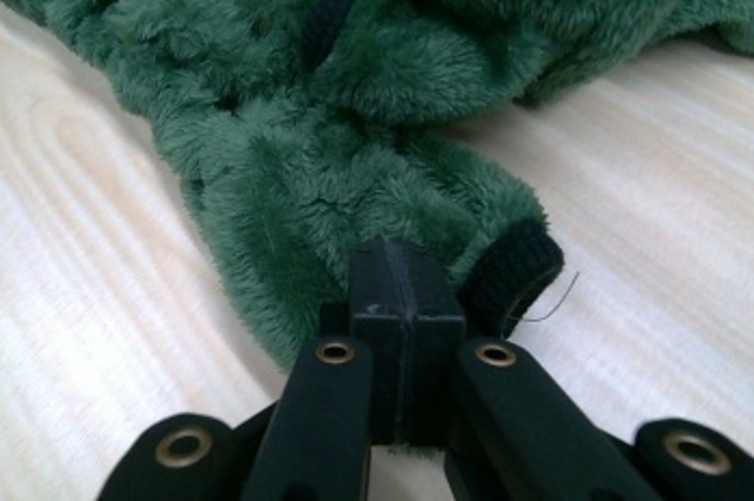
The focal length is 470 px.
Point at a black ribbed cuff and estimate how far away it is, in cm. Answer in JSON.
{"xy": [515, 273], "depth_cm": 8.4}
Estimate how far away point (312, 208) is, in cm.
9.8
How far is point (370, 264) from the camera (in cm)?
8.7
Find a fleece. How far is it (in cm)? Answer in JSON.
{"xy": [316, 167], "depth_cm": 10.5}
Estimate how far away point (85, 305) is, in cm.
12.0
